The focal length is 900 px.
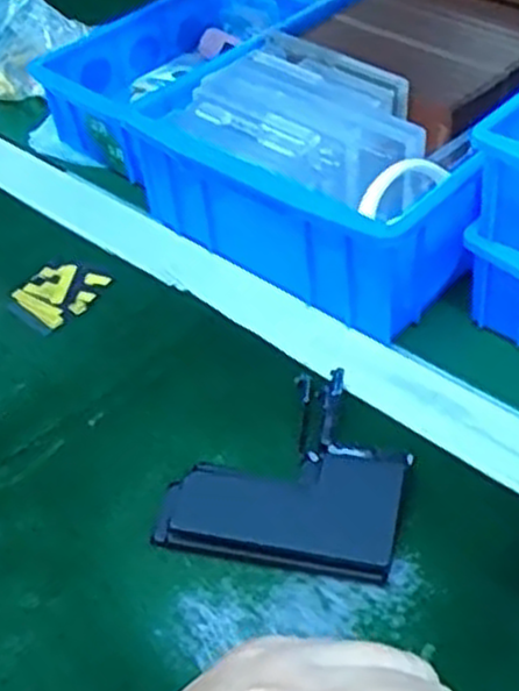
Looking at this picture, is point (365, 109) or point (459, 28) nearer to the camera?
point (365, 109)

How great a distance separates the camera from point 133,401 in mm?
470

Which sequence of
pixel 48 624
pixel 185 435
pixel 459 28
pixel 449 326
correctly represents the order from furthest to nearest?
pixel 459 28 → pixel 449 326 → pixel 185 435 → pixel 48 624

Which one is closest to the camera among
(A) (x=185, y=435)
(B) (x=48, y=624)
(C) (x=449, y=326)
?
(B) (x=48, y=624)

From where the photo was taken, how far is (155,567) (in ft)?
1.309

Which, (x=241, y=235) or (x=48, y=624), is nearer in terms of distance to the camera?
(x=48, y=624)

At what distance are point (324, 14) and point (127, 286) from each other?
24.3cm

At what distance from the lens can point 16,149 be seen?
0.673 meters

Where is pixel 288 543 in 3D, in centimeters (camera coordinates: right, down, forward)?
(1.2, 8.5, 39.6)

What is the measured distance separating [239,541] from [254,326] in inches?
5.64

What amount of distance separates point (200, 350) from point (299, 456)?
0.092 metres

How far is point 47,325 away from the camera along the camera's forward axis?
518 mm

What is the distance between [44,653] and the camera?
37.7 centimetres

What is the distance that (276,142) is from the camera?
51.2 cm

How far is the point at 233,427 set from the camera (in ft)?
1.476

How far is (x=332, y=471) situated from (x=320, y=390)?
2.23 inches

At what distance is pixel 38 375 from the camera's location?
48.6 cm

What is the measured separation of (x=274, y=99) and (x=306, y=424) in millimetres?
206

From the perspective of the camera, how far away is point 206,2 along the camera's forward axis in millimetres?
704

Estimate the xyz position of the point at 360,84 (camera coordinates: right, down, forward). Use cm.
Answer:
(6.0, -15.6, 53.2)

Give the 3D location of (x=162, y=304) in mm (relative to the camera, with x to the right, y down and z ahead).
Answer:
(-57, -24, 525)

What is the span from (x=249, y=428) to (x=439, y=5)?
0.356 m

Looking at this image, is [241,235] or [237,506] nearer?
[237,506]
